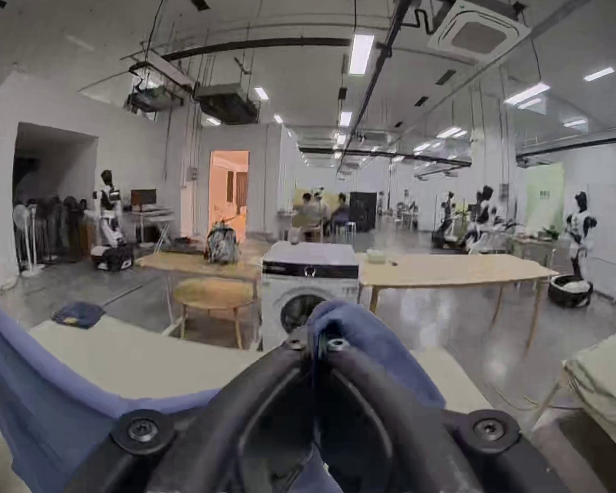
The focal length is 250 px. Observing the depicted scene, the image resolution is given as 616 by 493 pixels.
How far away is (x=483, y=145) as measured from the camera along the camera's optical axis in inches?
193.74

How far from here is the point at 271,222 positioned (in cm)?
644.6

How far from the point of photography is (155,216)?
199.35 inches

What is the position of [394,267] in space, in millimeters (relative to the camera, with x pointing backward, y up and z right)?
(-1760, -166, 639)

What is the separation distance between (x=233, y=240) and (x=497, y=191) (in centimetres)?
635.7

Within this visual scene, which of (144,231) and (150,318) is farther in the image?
(144,231)

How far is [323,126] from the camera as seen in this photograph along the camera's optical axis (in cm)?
803.2

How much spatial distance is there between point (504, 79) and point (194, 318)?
339.68 inches

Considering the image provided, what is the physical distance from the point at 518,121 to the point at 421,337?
7036 mm

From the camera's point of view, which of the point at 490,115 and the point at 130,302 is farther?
the point at 490,115

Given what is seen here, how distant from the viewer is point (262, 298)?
152.2 centimetres

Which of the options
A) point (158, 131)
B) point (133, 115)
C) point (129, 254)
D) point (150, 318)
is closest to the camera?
point (150, 318)

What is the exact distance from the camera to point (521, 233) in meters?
3.528

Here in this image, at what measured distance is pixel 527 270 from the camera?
1534 mm

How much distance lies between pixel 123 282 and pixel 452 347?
4.040 m

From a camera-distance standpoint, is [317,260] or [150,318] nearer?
[317,260]

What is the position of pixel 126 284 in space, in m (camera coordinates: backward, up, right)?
(-2.826, -0.577, -2.484)

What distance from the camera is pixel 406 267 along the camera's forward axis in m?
1.776

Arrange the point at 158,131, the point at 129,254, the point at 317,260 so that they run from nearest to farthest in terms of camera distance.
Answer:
the point at 317,260, the point at 129,254, the point at 158,131

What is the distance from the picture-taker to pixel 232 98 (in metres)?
4.557

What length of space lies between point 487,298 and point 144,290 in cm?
463.6

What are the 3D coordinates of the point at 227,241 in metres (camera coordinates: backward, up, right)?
(-1.707, 0.030, -0.570)

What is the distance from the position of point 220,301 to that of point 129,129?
5215 millimetres
